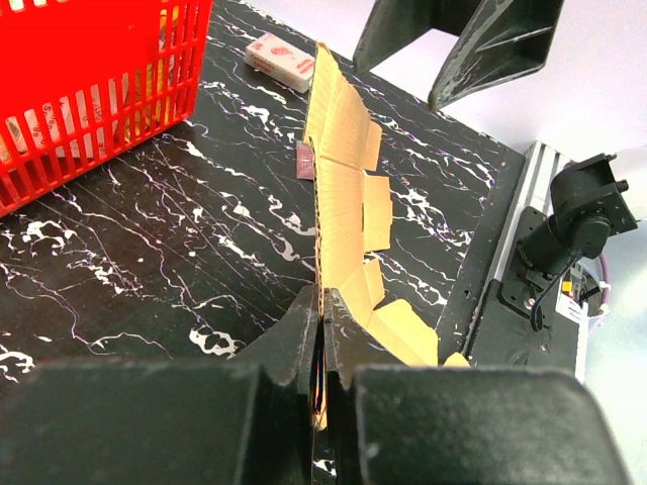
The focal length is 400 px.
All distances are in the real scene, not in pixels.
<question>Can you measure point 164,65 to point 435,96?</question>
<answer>31.2 centimetres.</answer>
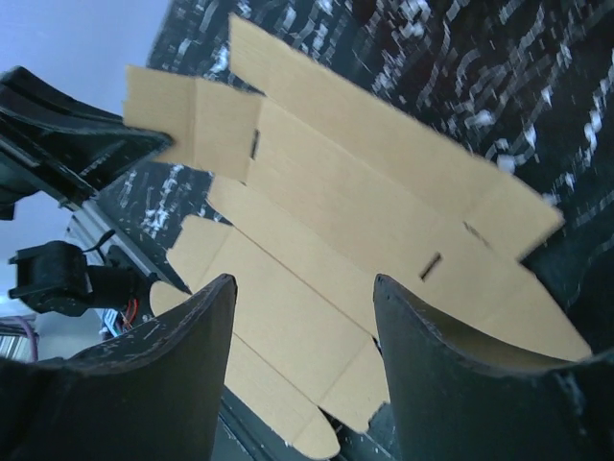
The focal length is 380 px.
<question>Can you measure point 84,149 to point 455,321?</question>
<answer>31.8 centimetres.</answer>
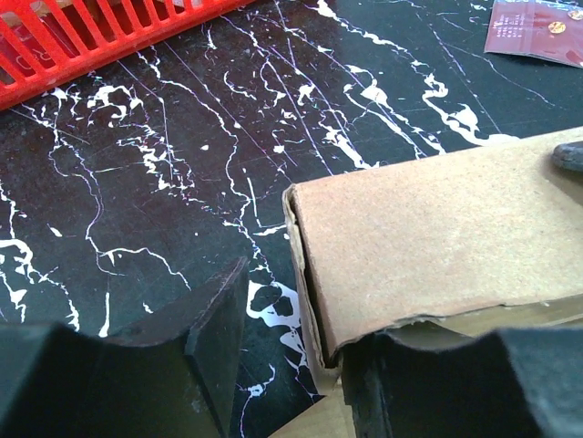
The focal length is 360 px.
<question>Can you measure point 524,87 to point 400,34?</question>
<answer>9.9 centimetres.</answer>
